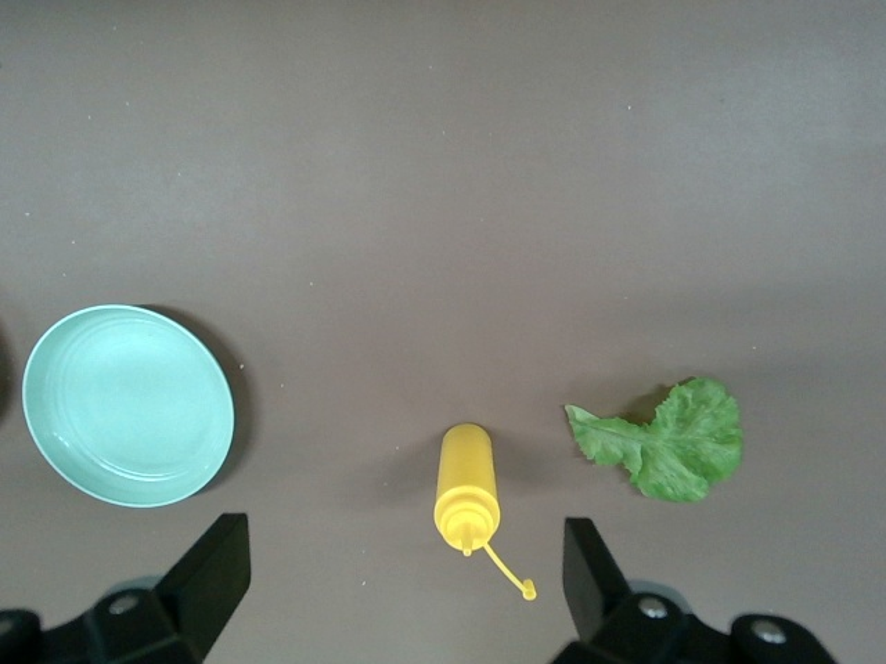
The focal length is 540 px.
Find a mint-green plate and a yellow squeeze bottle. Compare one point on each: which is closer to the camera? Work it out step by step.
Mint-green plate: pixel (128, 406), depth: about 51.6 cm
Yellow squeeze bottle: pixel (468, 484), depth: about 38.7 cm
Compare the depths: 38.7 < 51.6
Closer to the camera: yellow squeeze bottle
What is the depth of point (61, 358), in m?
0.502
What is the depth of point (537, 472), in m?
0.522
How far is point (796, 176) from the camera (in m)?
0.458
